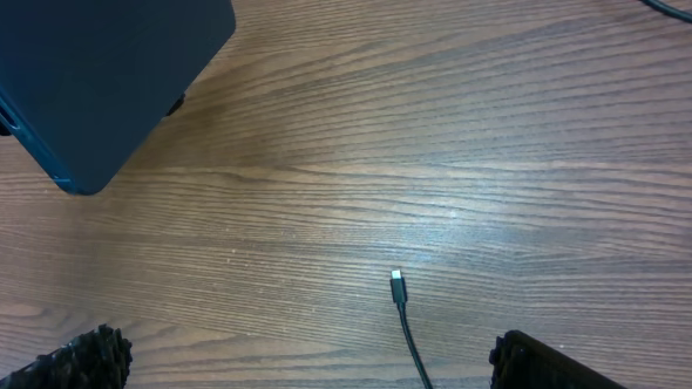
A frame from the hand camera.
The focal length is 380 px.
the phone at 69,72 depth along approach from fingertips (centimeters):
6.1
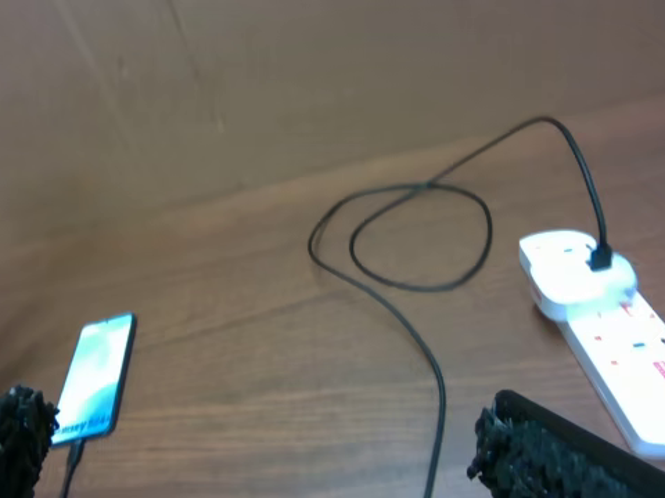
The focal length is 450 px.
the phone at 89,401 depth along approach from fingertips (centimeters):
28.9
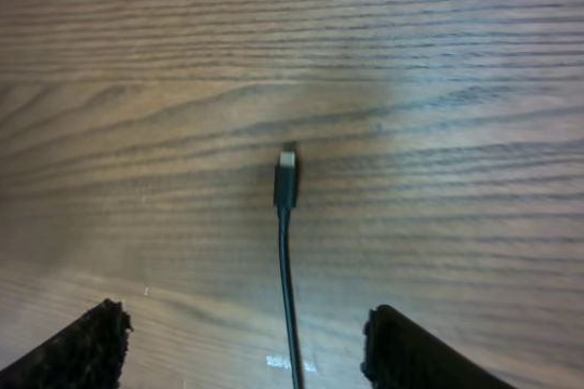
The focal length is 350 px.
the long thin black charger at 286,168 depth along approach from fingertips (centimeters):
9.0
